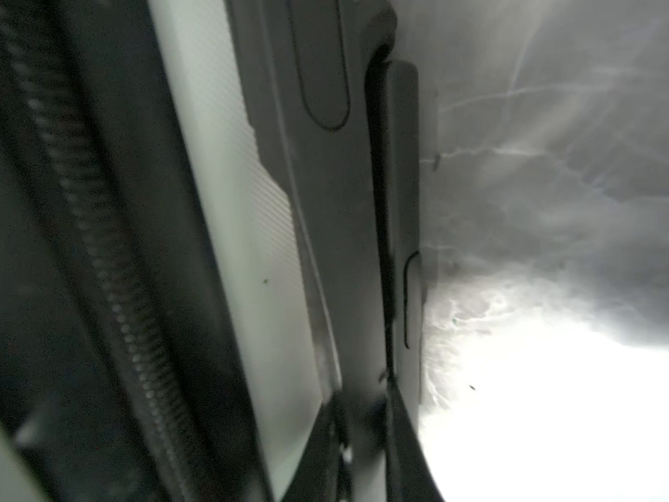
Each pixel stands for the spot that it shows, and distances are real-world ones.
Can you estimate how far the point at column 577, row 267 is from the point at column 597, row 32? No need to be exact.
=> About 6 centimetres
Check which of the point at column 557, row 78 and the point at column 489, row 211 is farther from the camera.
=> The point at column 489, row 211
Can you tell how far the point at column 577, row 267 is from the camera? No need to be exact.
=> About 8 centimetres
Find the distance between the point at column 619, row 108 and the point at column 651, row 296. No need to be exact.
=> About 5 centimetres
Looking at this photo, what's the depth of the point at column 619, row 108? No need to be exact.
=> About 6 centimetres
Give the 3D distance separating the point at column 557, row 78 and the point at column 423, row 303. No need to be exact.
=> About 10 centimetres
